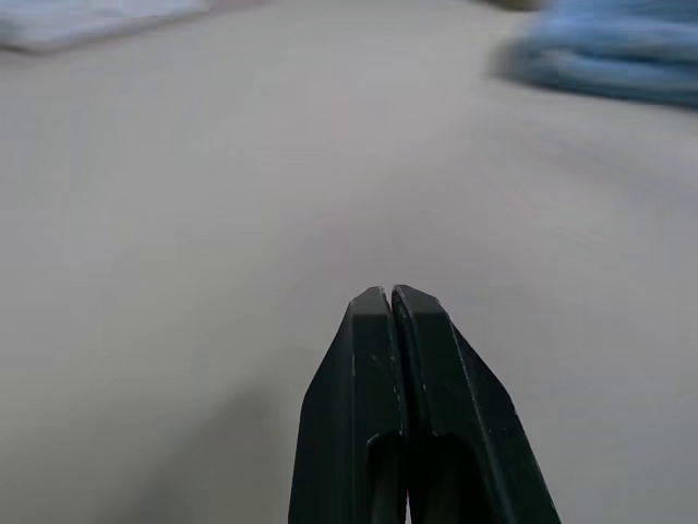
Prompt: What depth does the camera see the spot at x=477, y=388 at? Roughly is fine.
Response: Around 0.07 metres.

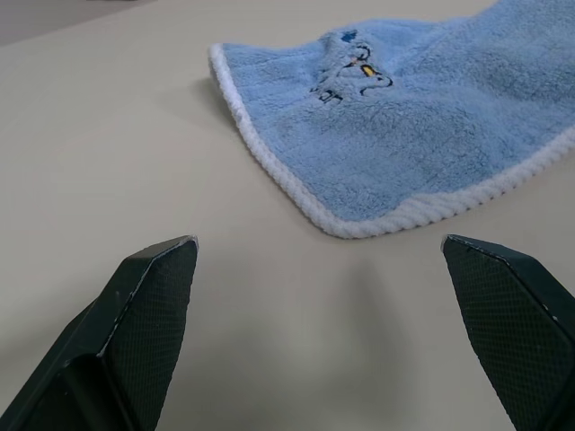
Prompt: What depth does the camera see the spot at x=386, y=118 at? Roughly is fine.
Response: Around 0.19 metres.

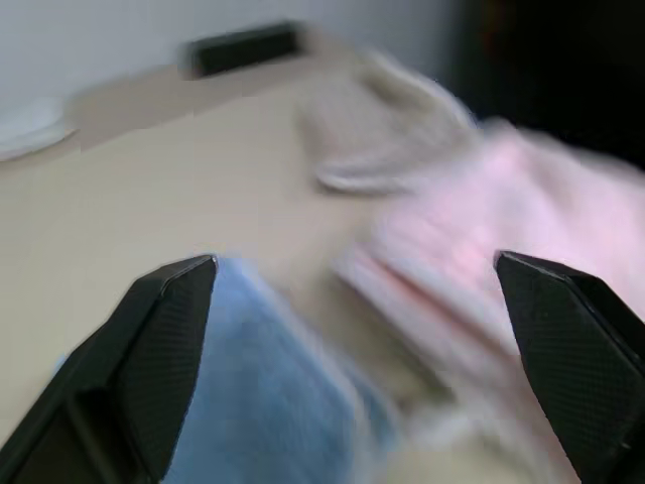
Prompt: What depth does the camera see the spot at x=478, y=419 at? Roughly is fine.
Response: Around 0.18 metres.

